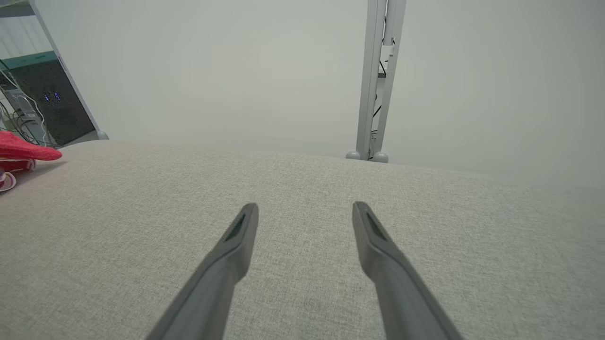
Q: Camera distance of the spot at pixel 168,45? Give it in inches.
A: 24.1 in
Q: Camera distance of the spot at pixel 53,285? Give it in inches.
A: 7.1 in
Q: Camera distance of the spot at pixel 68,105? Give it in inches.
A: 58.5 in
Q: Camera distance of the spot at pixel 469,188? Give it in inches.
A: 10.8 in
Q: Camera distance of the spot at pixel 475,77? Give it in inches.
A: 18.5 in
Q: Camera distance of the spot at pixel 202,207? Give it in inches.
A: 9.9 in
